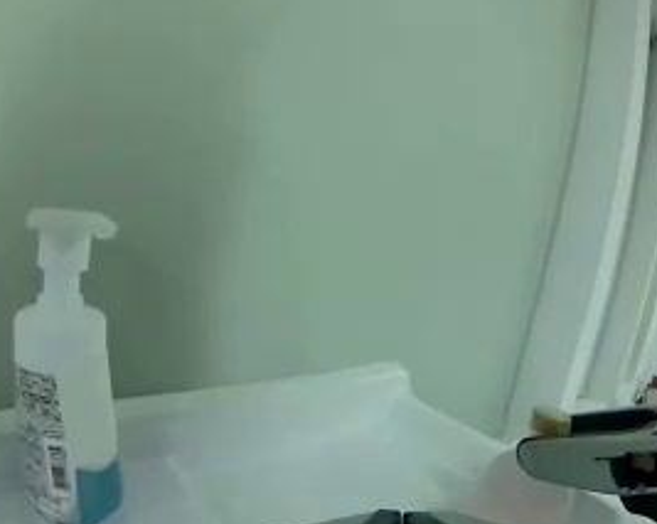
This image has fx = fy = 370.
farther-by the surface at (584, 99) vs the surface at (257, 483): 0.752 meters.
nearer item, the surface at (572, 158) vs the white pump bottle at pixel (70, 387): The white pump bottle at pixel (70, 387).
the surface at (485, 8) camera depth: 0.659 meters.
closest between the surface at (426, 143) and the surface at (163, 308): The surface at (163, 308).
the surface at (239, 131) distance to camera: 0.429 meters.
